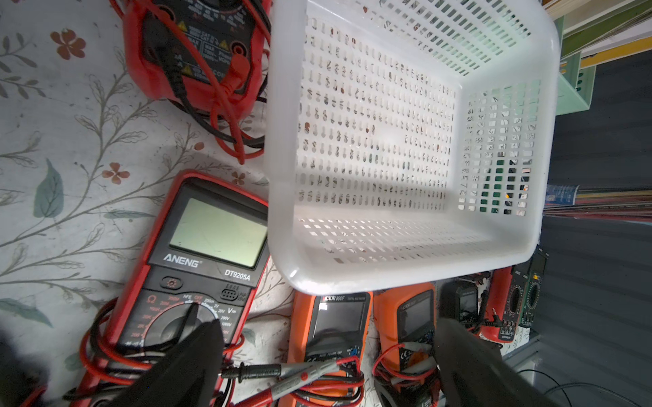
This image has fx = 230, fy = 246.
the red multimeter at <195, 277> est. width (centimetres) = 8.4
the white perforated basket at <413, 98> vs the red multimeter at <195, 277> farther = white perforated basket
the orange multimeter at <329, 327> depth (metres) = 0.224
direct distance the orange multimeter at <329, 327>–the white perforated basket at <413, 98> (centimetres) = 27.7
